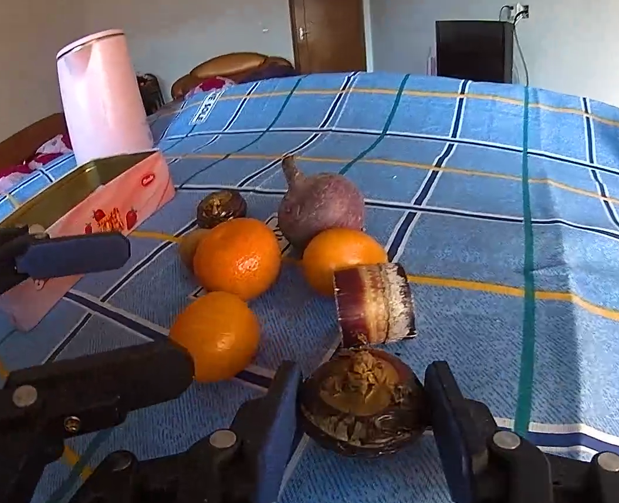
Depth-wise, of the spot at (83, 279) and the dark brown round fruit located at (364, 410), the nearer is the dark brown round fruit located at (364, 410).
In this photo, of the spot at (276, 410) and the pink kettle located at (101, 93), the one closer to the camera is the spot at (276, 410).
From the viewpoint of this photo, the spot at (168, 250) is 9.5 inches away.
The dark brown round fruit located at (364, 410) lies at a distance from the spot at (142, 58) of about 187.3 inches.
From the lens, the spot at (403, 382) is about 4.0 inches away.
